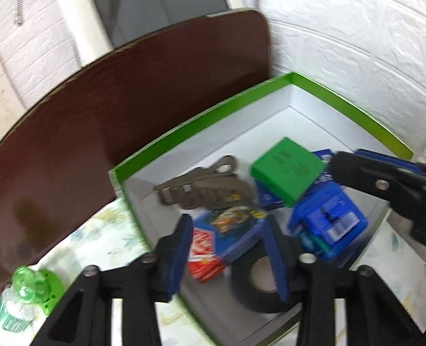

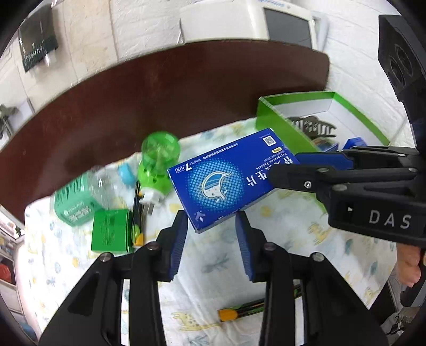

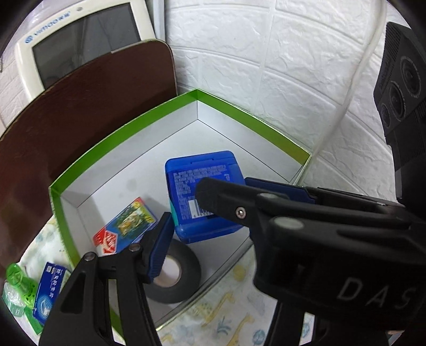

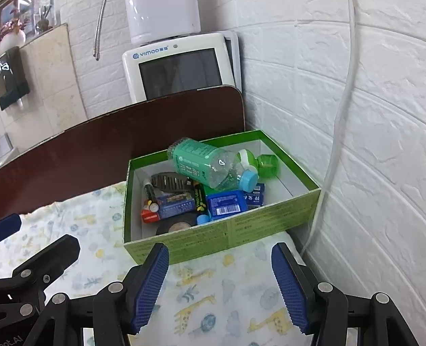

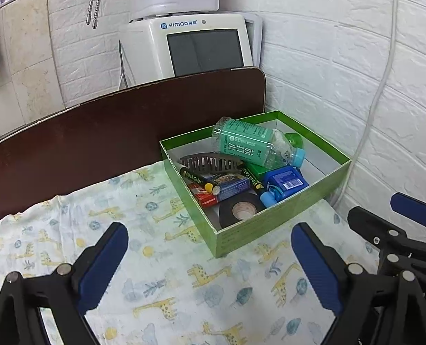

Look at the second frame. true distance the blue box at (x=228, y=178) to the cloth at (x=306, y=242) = 6 inches
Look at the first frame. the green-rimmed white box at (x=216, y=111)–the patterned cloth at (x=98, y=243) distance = 9 inches
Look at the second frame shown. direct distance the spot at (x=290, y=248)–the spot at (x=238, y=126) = 8 inches
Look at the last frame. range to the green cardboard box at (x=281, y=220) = 11 inches
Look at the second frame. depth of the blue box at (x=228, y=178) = 5 inches
